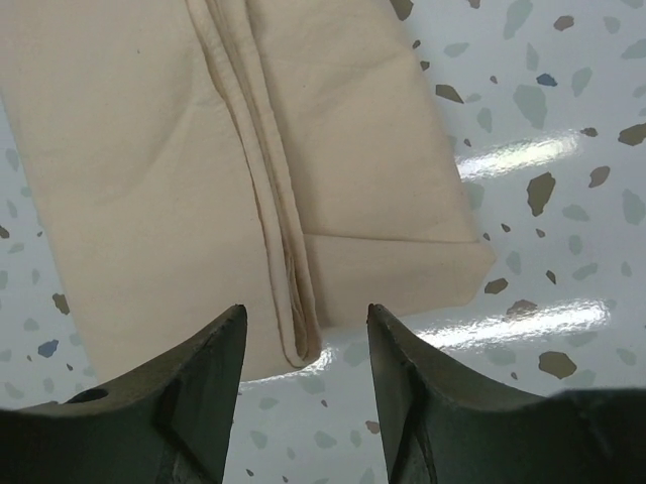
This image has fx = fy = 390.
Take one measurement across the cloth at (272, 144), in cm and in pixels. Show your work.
Physical span ≈ 24.6 cm
Edges: (42, 220), (429, 94)
Apparent span = √((429 - 42)² + (220 - 94)²) = 407 px
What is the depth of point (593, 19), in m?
0.214
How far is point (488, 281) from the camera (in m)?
0.234
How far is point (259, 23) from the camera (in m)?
0.204
